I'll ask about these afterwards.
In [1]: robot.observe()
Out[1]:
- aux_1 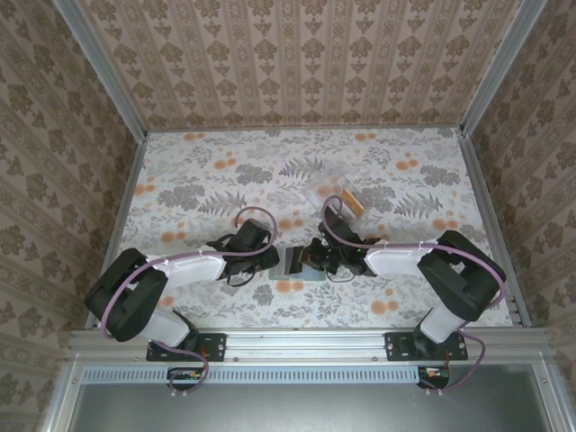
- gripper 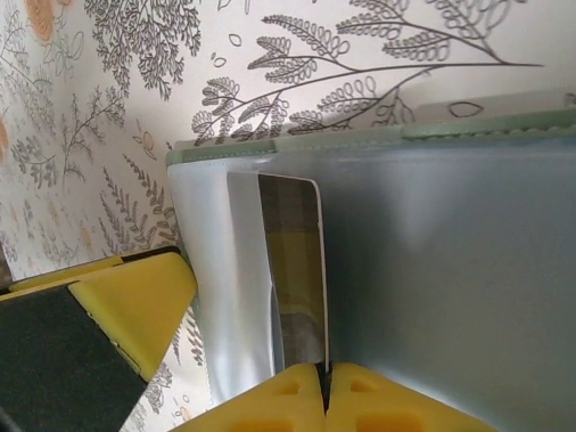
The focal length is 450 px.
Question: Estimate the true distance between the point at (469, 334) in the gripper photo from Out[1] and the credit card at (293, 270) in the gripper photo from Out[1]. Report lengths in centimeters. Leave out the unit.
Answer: 4.7

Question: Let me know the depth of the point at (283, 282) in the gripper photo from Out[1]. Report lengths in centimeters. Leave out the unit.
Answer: 12.0

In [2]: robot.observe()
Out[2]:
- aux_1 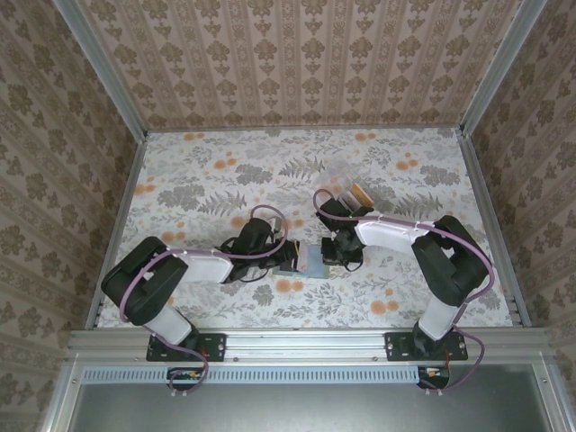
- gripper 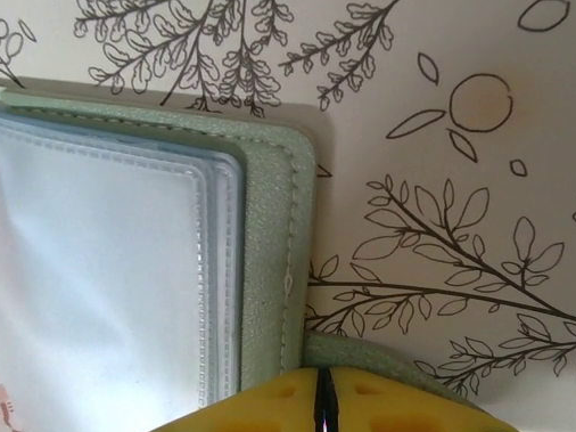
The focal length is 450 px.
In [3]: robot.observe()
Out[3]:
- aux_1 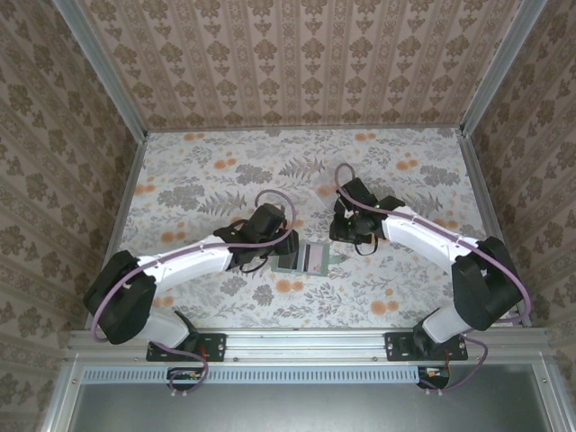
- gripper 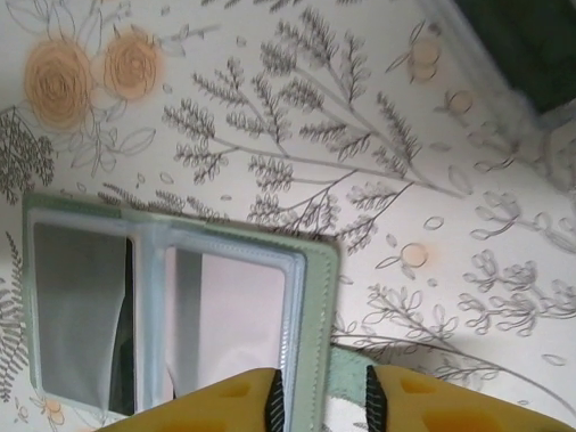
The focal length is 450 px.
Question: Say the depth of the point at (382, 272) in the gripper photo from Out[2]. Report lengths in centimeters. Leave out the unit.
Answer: 8.0

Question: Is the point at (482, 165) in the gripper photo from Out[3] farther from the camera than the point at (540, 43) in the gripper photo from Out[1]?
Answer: yes

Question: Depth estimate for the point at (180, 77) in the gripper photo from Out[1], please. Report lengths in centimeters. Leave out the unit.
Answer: 15.1

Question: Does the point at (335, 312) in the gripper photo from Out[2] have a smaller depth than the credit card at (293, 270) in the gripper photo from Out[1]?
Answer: yes

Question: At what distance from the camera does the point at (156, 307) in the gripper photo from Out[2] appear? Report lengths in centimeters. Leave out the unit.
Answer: 8.9

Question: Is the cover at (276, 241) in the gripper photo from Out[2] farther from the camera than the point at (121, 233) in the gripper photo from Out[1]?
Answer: no

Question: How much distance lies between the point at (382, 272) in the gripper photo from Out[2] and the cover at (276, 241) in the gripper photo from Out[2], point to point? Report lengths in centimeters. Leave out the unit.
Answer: 2.0

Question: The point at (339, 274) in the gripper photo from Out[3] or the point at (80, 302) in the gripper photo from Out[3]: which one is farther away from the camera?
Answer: point at (80, 302) in the gripper photo from Out[3]

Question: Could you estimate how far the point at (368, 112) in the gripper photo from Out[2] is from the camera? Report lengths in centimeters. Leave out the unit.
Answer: 6.9

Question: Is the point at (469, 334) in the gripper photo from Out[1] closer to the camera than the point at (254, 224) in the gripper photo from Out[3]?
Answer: yes

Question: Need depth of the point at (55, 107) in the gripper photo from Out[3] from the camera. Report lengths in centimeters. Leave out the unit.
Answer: 21.0

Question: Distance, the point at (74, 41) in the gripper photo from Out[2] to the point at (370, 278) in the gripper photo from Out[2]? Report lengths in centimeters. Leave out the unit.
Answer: 6.6

